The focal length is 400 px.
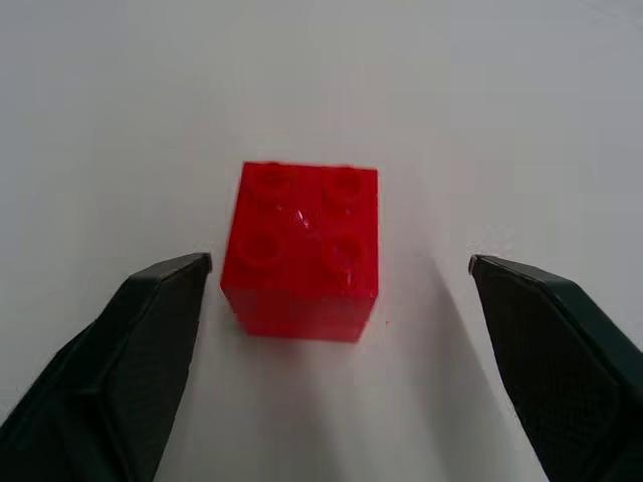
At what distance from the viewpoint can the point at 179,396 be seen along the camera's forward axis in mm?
78

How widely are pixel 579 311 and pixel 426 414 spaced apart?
51 mm

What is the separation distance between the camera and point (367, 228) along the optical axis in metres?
0.089

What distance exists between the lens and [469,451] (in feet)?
0.313

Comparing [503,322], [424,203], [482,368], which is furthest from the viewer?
[424,203]

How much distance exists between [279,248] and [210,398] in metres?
0.046

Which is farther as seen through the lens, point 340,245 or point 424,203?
point 424,203

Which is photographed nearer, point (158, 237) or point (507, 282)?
point (507, 282)

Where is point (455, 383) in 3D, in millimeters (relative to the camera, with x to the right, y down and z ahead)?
(36, 38, 104)

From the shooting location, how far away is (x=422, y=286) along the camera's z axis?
118 mm

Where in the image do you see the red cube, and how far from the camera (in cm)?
(302, 250), 8.6 cm

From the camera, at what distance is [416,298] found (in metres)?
0.117

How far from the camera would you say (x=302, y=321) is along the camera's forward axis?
96mm

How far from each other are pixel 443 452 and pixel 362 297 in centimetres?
4.8

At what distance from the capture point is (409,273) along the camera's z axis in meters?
0.120

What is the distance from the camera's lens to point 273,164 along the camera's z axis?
96mm

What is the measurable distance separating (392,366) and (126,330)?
71 millimetres

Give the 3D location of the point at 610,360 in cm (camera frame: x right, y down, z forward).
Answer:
(4.2, 1.8, 5.6)
